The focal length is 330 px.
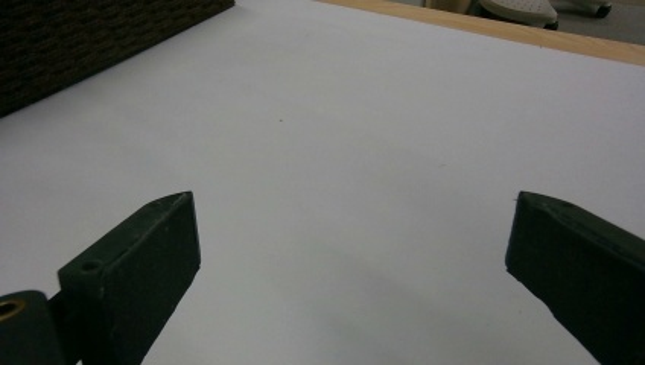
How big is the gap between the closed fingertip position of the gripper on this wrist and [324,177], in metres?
0.137

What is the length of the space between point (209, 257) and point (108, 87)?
0.278 meters

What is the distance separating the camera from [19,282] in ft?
0.688

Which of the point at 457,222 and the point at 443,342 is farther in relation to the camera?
the point at 457,222

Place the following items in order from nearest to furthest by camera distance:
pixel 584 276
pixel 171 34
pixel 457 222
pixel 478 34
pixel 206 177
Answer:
pixel 584 276, pixel 457 222, pixel 206 177, pixel 478 34, pixel 171 34

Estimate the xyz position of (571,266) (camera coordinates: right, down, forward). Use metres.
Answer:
(0.057, 0.019, 0.075)

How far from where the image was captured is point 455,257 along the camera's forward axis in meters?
0.195

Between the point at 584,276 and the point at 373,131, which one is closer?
the point at 584,276

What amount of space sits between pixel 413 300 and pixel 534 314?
0.061 m

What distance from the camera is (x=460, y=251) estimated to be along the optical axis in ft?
0.648

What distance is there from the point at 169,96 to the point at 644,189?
40.5 cm

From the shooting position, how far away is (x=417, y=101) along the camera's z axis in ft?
0.996

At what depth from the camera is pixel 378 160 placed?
0.838 ft

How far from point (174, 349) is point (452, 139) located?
9.39 inches

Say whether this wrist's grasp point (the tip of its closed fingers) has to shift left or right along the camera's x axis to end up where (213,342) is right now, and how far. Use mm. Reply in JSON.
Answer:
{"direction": "left", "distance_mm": 66}

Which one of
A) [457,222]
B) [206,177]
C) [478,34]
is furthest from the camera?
[478,34]

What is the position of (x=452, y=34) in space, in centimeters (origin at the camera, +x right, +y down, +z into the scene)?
(15.3, -17.3, 38.5)

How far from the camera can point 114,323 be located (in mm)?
60

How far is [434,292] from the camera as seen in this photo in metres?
0.182

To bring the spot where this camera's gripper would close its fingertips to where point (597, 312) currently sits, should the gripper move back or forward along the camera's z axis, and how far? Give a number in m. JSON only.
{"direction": "back", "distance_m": 0.042}

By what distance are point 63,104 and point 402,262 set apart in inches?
15.11

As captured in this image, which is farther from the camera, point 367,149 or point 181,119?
point 181,119

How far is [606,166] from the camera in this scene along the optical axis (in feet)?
0.761

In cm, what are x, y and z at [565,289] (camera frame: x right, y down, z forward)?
(5.7, 2.5, 7.7)

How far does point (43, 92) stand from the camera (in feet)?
1.171

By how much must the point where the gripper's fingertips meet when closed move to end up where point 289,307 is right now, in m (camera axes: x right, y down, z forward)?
(-0.027, 0.064, 0.071)

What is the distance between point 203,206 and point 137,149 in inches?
4.03
